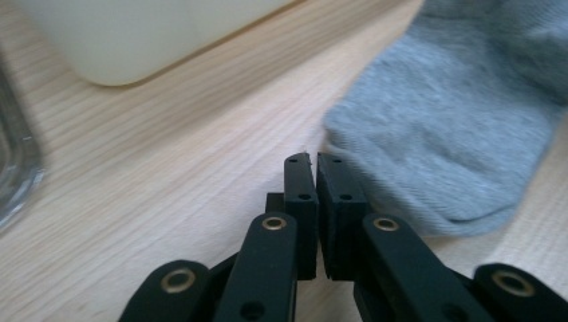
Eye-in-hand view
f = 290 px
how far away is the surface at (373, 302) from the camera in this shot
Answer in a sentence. The range from the camera to the surface at (373, 302) is 6.3 cm.
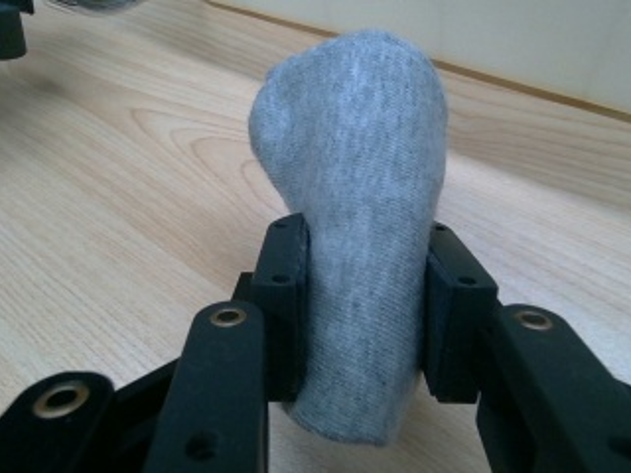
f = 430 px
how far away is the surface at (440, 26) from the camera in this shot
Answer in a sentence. The range from the camera to the surface at (440, 26) is 16.6 cm.
